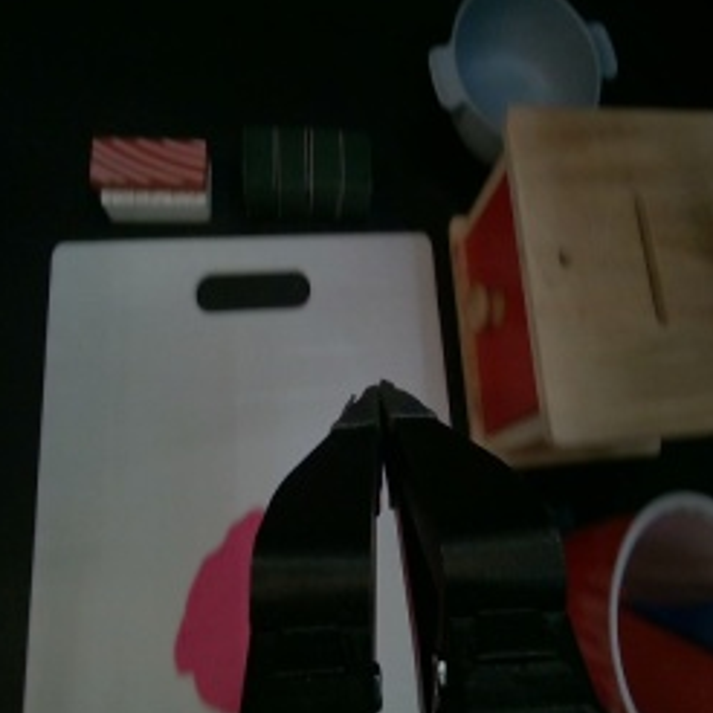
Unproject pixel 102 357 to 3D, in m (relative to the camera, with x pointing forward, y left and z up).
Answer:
(0.320, 0.181, -0.001)

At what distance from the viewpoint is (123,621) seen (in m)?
0.284

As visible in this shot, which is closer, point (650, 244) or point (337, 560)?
point (337, 560)

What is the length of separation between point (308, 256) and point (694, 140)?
279 mm

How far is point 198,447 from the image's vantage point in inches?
12.47

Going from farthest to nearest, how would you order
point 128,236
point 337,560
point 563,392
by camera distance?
1. point 128,236
2. point 563,392
3. point 337,560

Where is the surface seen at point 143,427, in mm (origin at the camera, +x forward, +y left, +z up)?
(314, 149, -37)

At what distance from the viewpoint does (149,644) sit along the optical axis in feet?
0.930

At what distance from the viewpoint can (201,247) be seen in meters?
0.352

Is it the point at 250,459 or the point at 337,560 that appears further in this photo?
the point at 250,459

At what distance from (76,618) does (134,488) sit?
2.61 inches

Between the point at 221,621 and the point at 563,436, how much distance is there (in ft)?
0.749

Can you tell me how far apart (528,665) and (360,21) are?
0.456 metres

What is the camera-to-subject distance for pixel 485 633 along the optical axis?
6.9 centimetres

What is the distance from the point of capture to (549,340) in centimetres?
26.0

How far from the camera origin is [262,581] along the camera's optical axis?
0.071 m

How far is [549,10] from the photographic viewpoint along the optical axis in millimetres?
429

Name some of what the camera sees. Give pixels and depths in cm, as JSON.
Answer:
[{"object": "board", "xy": [160, 395], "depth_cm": 32.1}, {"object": "dark green sushi roll", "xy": [305, 169], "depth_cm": 35.0}, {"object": "dough", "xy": [236, 610], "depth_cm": 29.7}, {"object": "red-and-white toy", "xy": [152, 169], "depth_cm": 33.2}]
